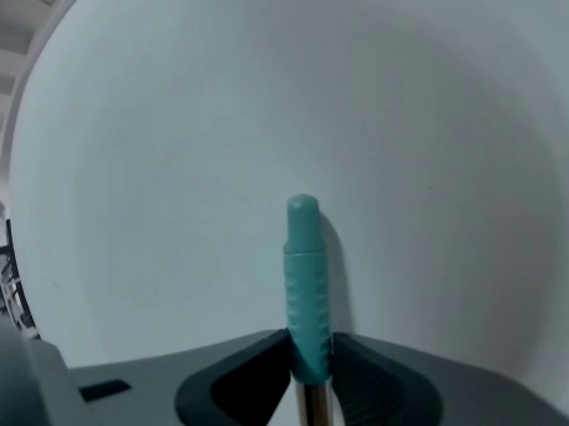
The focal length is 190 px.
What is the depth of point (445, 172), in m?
0.087
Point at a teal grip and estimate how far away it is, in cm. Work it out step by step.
Location: (305, 272)
Edges: (285, 290), (327, 288)
Apparent span = √((327 − 285)² + (290 − 288)²) = 42 px
Physical span ≈ 2.3 cm
Depth = focal length × physical span / apparent span = 190 × 2.3 / 42 = 10.4 cm
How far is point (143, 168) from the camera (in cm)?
10.8
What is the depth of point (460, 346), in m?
0.098
